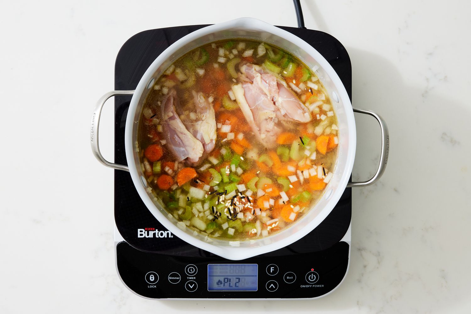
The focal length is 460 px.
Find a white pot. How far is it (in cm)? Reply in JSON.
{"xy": [340, 109], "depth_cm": 56.2}
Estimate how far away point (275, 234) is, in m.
0.58
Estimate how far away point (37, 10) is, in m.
0.64
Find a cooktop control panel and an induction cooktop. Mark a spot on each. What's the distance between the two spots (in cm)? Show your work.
Cooktop control panel: pixel (233, 275), depth ≈ 61.3 cm
Induction cooktop: pixel (197, 264), depth ≈ 60.7 cm
Difference in the image plane ≈ 5.0 cm
Depth difference = 61.3 - 60.7 = 0.6 cm
Straight-line distance = √(difference in the image plane² + depth difference²) = √(5.0² + 0.6²) = 5.0 cm
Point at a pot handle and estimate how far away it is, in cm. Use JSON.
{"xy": [96, 127], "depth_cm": 51.8}
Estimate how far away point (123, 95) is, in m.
0.58
